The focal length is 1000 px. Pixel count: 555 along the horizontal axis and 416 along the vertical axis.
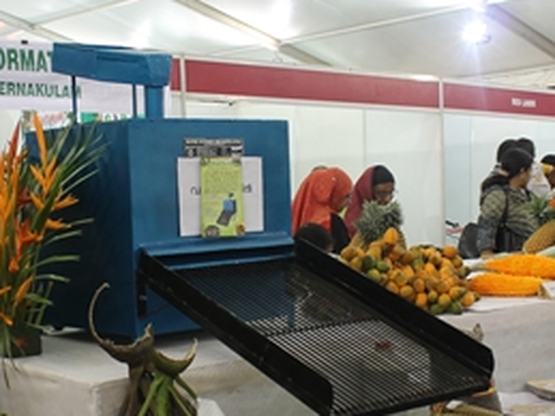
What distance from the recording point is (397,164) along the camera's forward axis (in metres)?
8.10

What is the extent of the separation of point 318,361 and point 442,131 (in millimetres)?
5891

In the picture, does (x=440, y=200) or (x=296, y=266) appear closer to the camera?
(x=296, y=266)

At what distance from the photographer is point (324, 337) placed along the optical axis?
2023mm

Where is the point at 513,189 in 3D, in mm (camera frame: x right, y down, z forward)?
(1108, -83, 4763)

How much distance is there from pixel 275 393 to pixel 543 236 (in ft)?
6.61

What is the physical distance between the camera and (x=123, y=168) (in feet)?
6.77

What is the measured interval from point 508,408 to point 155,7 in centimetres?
1013

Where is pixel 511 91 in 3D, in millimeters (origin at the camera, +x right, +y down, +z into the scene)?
(1875, -933, 8188)

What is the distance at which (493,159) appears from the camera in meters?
9.21

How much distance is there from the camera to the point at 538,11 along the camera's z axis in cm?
1159

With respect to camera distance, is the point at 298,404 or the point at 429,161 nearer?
the point at 298,404

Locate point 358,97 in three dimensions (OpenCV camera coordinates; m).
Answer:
(0.55, -0.75, 6.93)

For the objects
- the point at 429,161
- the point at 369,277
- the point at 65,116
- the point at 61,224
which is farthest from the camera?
the point at 429,161

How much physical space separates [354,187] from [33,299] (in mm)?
4017

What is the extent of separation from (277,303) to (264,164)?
0.38 metres

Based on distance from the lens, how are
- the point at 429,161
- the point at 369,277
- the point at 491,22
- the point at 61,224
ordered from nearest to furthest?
the point at 61,224 → the point at 369,277 → the point at 429,161 → the point at 491,22

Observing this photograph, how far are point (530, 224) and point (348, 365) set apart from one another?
9.30ft

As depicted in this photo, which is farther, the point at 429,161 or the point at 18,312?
the point at 429,161

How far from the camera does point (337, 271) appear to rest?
89.6 inches

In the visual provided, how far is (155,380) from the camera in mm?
1791

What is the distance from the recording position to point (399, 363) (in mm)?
2024
